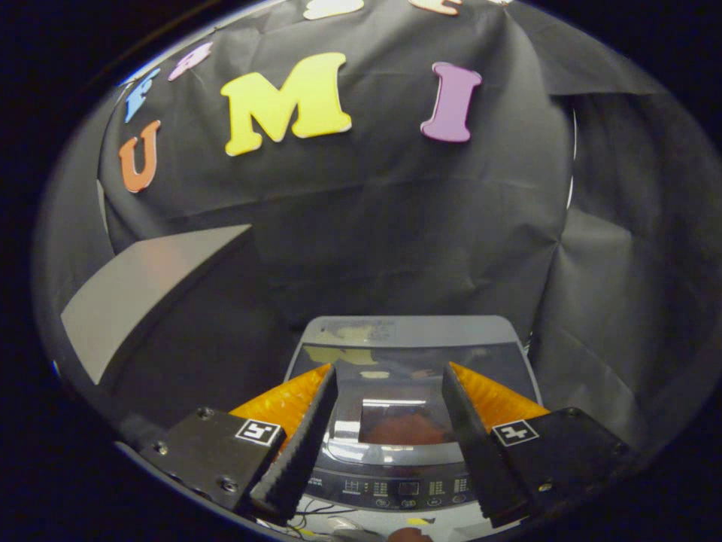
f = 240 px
Q1. Say whether pixel x=542, y=415 sits closer to the lens than pixel x=238, y=202 does.
A1. yes

Q2. Work out whether pixel x=529, y=321 or pixel x=276, y=269 is the more distant one.
A2. pixel x=276, y=269

Q3. please estimate depth for pixel x=240, y=340
A3. roughly 0.316m

Q4. What's the depth of pixel x=545, y=286 in this frame?
A4. roughly 0.568m

Q5. How far is pixel x=545, y=286 to pixel x=240, y=340?
A5. roughly 0.775m

Q6. Pixel x=500, y=195 — depth?
A6. roughly 0.569m

